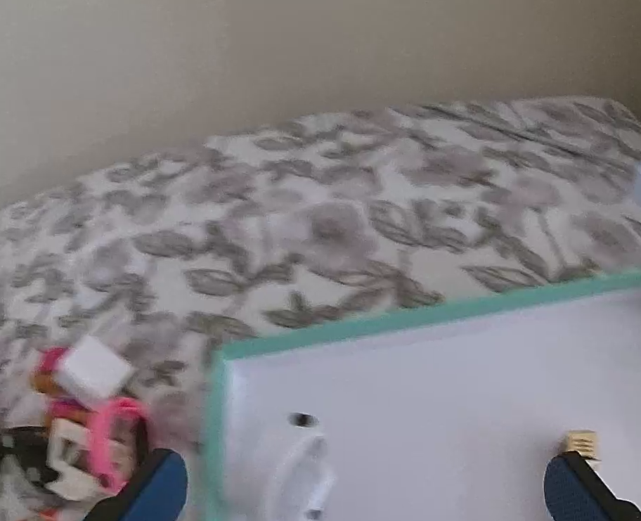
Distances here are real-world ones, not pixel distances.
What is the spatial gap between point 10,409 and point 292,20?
475 mm

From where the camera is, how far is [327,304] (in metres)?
0.285

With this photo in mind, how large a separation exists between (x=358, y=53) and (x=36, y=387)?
451 millimetres

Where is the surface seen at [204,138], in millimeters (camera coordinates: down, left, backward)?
(-150, 142, -500)

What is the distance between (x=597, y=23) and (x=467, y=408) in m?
0.480

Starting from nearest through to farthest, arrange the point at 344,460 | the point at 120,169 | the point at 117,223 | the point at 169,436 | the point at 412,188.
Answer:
1. the point at 344,460
2. the point at 169,436
3. the point at 412,188
4. the point at 117,223
5. the point at 120,169

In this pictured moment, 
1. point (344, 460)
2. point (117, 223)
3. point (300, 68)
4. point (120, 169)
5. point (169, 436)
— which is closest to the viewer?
point (344, 460)

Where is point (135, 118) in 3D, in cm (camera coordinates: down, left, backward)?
(-19.1, 24.2, -51.0)

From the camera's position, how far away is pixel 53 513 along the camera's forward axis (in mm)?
202

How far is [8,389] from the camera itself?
11.97 inches

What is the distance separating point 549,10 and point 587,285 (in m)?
0.369

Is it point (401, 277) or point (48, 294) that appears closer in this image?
point (401, 277)

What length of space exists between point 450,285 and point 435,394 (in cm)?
8.2

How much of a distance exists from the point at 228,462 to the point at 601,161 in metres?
0.392

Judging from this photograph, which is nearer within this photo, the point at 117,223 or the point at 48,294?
the point at 48,294

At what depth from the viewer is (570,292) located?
0.728ft

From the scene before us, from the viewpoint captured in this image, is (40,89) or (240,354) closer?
(240,354)

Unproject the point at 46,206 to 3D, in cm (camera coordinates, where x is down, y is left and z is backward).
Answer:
(-8.9, 38.3, -51.6)

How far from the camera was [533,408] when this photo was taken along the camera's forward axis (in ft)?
0.663

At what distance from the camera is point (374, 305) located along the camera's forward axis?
27.7 centimetres

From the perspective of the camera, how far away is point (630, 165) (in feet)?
1.066

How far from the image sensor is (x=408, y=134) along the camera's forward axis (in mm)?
407

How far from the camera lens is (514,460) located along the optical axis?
18.6cm
